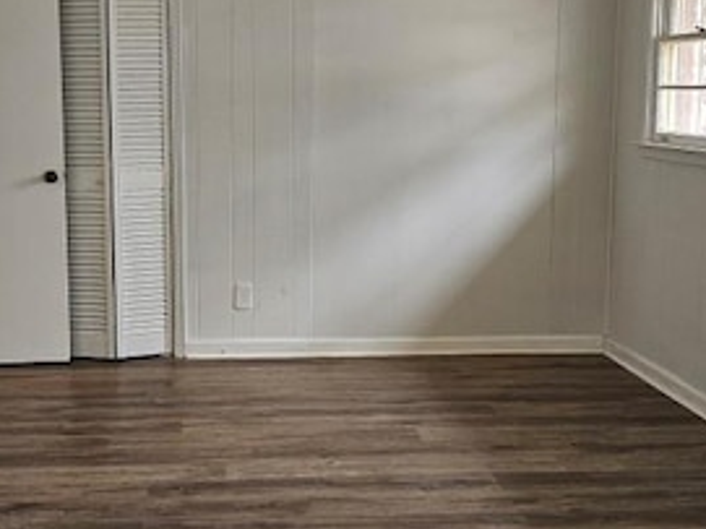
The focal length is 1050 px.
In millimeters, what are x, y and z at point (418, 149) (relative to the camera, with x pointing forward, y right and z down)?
(5045, 301, -550)

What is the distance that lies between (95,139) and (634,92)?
248 cm

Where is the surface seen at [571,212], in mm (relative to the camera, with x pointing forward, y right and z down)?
(5199, 1045, -256)

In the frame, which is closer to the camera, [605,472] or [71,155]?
[605,472]

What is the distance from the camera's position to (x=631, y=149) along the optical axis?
495 centimetres

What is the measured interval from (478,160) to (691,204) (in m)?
1.07

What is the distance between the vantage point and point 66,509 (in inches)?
126

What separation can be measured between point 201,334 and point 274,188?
793mm

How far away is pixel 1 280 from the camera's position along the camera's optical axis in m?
4.69

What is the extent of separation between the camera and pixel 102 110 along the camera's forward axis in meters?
4.72

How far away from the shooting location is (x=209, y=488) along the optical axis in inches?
134

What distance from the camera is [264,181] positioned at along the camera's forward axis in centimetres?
495

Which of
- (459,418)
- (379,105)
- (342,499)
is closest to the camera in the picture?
(342,499)

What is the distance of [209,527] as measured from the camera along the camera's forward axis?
3.09 meters

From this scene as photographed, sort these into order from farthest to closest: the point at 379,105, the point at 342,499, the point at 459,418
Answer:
1. the point at 379,105
2. the point at 459,418
3. the point at 342,499

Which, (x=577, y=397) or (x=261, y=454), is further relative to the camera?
(x=577, y=397)

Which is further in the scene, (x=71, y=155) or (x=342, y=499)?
(x=71, y=155)

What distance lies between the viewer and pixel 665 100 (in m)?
4.73

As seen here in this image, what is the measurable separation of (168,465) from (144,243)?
156cm

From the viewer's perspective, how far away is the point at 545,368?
16.4ft

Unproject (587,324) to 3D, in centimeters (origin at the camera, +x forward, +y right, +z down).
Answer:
(530, 114, 29)

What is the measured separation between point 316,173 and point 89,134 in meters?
1.08

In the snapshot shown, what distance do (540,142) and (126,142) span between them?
1.97 meters
